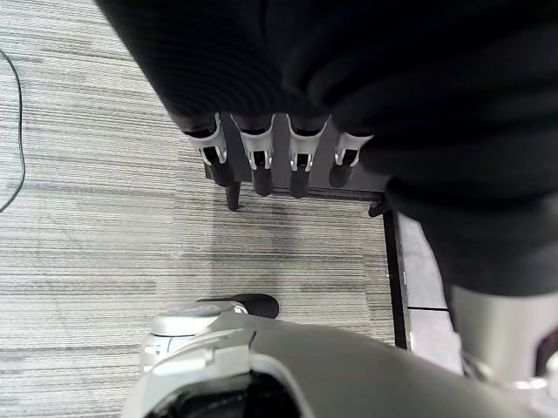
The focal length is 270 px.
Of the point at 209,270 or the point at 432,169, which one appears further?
the point at 209,270

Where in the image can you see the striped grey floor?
[88, 218]

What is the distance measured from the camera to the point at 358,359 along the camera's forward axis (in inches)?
4.29

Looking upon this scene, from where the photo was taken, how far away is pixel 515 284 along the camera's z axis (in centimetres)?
6.7

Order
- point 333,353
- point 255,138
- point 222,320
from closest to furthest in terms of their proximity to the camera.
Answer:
point 333,353 → point 255,138 → point 222,320

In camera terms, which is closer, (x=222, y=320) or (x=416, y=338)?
(x=222, y=320)

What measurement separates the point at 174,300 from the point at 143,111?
44.2 centimetres

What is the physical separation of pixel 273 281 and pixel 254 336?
520 millimetres

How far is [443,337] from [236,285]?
0.440m

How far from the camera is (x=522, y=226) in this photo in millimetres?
58

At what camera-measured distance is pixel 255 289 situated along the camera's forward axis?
0.629 metres

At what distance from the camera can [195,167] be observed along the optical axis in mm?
643

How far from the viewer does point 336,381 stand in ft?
0.328

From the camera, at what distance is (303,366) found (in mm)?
107

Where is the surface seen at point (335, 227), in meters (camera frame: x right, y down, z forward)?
(0.128, 0.009, 0.694)

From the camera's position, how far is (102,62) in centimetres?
64.2

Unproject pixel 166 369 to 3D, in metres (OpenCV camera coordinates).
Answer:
(-0.050, 0.062, 0.117)

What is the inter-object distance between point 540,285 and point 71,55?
0.888 meters
